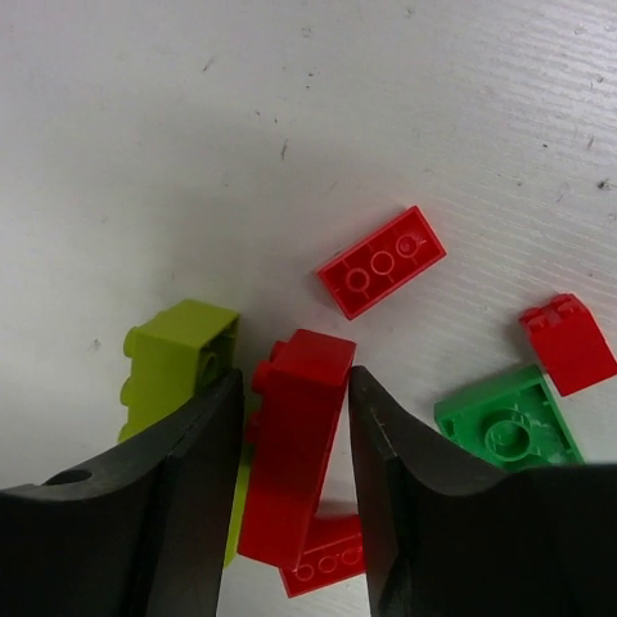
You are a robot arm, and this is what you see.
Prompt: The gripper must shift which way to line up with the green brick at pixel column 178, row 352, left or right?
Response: To line up with the green brick at pixel column 178, row 352, the gripper must shift left.

